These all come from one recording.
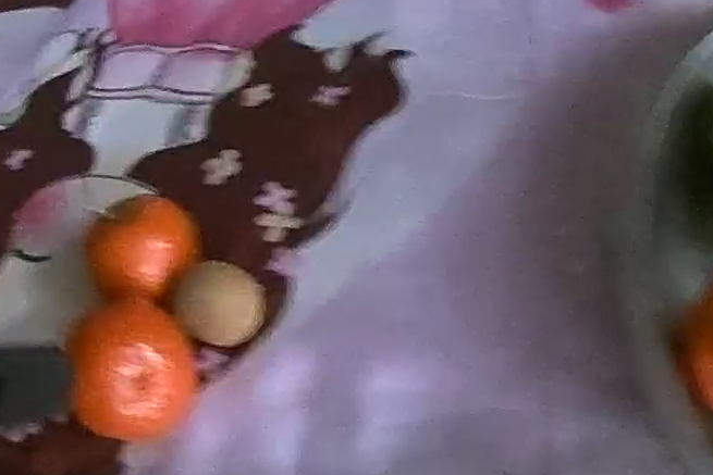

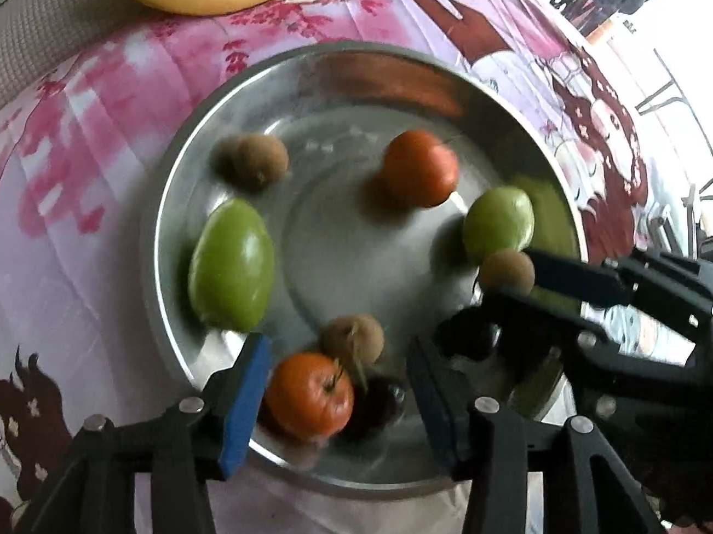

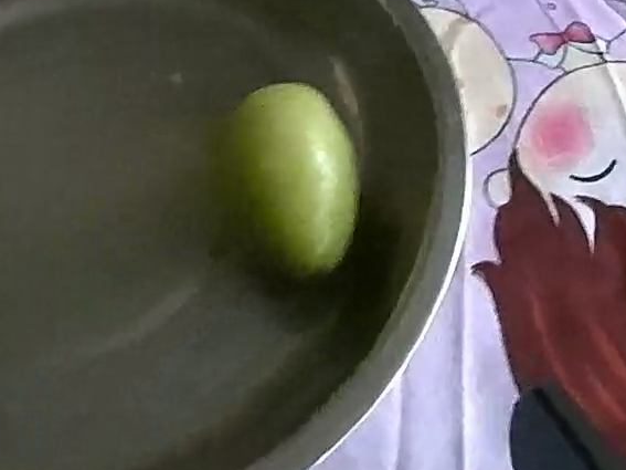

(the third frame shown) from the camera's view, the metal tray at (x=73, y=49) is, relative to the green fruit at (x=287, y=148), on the left.
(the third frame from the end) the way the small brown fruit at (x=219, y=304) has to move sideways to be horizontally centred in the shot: right.
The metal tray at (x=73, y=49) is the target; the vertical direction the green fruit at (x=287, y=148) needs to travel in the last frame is up.
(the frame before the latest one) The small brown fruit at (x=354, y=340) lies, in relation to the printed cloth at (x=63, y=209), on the right side of it in the image.
